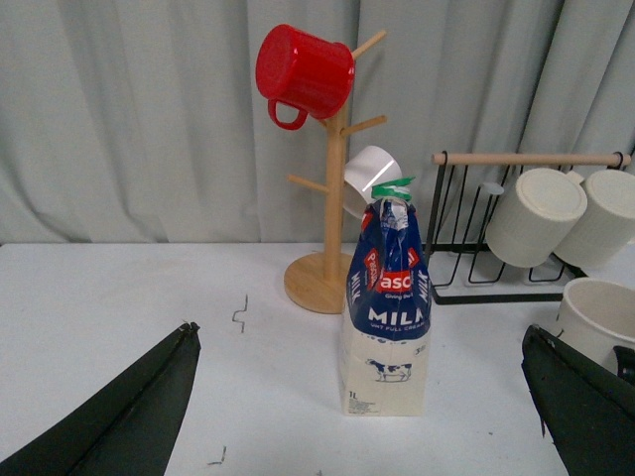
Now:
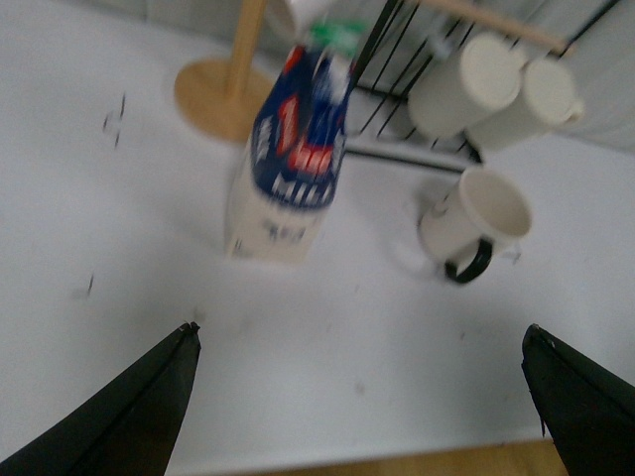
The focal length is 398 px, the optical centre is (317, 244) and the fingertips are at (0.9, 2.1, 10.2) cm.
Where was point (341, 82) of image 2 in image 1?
[402, 217]
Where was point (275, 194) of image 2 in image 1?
[373, 326]
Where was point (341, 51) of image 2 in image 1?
[399, 197]
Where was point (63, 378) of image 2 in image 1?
out of view
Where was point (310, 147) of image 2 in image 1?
[390, 272]
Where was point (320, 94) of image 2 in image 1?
[388, 229]
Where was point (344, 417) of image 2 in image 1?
out of view
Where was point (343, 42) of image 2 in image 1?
[398, 192]
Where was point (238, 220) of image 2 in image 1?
[348, 367]
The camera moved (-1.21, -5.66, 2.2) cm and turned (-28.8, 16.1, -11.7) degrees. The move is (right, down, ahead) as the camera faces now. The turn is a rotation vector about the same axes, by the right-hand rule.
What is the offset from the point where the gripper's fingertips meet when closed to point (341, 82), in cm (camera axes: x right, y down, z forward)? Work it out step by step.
Same point in image 1: (402, 217)
Lens distortion: small
Without the rotation = (402, 217) rotated by (28.8, -16.1, 11.7) degrees = (319, 3)
Shift in y = 3 − 82 = -79 px
Pixels from centre = 3 − 244 = -241 px
Depth = (focal length × move down − pixels from centre × move ahead) ÷ shift = (398 × (-5.66) − (-241) × 2.2) ÷ (-79) = (-2252.68 − (-530.2)) ÷ (-79) = -1722.48 ÷ (-79) = 21.8 cm
Right of the camera = (x − centre x) × depth ÷ focal length = (341 − 317) × 21.8 ÷ 398 = 1.3 cm
Down from the camera = (y − centre y) × depth ÷ focal length = (82 − 244) × 21.8 ÷ 398 = -8.9 cm
From the fingertips = (right, down, depth) − fingertips = (1.3, -8.9, 21.8) − (0.9, 2.1, 10.2) = (0.4, -11.0, 11.6) cm
Would closing now pinch that exact spot? no
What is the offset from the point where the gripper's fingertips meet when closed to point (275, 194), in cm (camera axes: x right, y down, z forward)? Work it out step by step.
Same point in image 1: (373, 326)
Lens distortion: small
Without the rotation = (373, 326) rotated by (28.8, -16.1, 11.7) degrees = (262, 119)
Shift in y = 119 − 194 = -75 px
Pixels from centre = 119 − 244 = -125 px
Depth = (focal length × move down − pixels from centre × move ahead) ÷ shift = (398 × (-5.66) − (-125) × 2.2) ÷ (-75) = (-2252.68 − (-275)) ÷ (-75) = -1977.68 ÷ (-75) = 26.4 cm
Right of the camera = (x − centre x) × depth ÷ focal length = (275 − 317) × 26.4 ÷ 398 = -2.8 cm
Down from the camera = (y − centre y) × depth ÷ focal length = (194 − 244) × 26.4 ÷ 398 = -3.3 cm
From the fingertips = (right, down, depth) − fingertips = (-2.8, -3.3, 26.4) − (0.9, 2.1, 10.2) = (-3.7, -5.4, 16.2) cm
Would closing now pinch that exact spot? no
